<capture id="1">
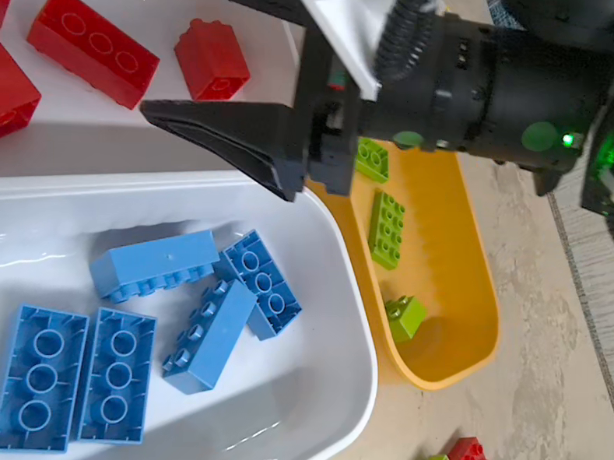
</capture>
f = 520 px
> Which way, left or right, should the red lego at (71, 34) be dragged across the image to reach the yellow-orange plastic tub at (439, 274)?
right
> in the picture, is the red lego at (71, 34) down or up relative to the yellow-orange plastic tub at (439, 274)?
up
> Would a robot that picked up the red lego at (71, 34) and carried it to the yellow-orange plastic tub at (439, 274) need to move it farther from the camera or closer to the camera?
farther
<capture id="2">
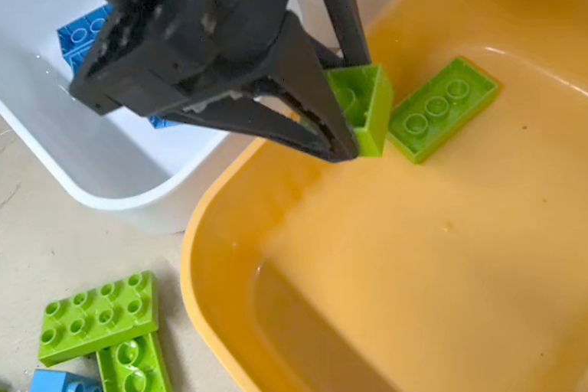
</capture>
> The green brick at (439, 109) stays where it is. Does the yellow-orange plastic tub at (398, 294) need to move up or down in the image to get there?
up
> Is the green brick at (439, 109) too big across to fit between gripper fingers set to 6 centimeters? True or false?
false
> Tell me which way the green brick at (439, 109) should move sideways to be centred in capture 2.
left
